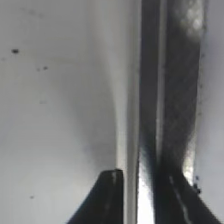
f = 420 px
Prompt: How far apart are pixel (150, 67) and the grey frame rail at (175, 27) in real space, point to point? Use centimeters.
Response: That's roughly 1.1 cm.

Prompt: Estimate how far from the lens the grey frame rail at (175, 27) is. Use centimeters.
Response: It's roughly 9.6 cm from the lens.

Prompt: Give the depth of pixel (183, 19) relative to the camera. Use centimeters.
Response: Close to 9.6 cm.

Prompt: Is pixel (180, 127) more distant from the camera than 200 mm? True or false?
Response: false

